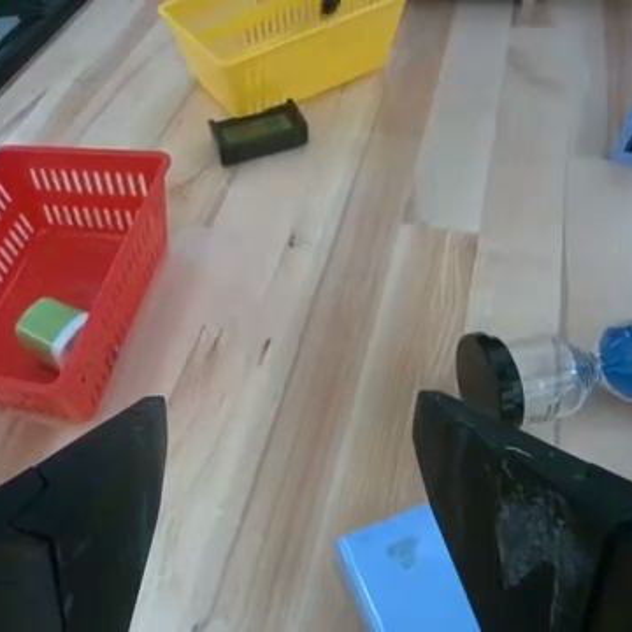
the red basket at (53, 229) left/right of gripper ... Left
